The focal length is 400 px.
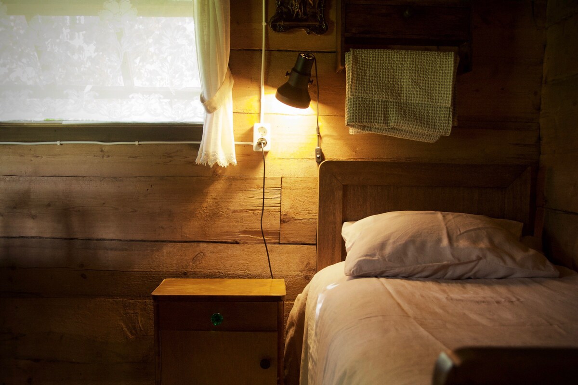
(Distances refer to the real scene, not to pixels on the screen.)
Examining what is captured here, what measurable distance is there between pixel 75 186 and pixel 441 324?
4.99 feet

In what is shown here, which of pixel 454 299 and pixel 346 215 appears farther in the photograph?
pixel 346 215

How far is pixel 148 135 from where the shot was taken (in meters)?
1.70

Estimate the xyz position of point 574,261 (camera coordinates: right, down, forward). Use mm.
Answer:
(1114, 270, 1562)

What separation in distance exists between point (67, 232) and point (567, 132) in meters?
2.11

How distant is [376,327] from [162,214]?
1119mm

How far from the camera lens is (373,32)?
1.56m

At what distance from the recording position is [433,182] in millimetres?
1680

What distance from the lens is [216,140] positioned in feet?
5.08

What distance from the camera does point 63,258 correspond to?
173 centimetres

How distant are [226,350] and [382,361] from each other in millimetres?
778

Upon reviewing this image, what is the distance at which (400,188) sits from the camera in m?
1.69

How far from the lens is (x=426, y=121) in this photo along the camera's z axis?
1.56m

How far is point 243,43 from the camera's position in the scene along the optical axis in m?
1.68

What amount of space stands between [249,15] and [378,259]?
1.12 m

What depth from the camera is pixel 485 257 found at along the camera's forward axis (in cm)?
130

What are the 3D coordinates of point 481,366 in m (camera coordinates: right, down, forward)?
(0.22, 0.20, 0.46)

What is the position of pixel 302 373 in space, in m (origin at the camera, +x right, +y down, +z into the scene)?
(0.05, 0.61, 1.35)

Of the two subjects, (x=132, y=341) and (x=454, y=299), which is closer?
(x=454, y=299)

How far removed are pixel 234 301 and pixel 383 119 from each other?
0.88 meters

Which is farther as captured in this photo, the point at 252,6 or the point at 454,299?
the point at 252,6
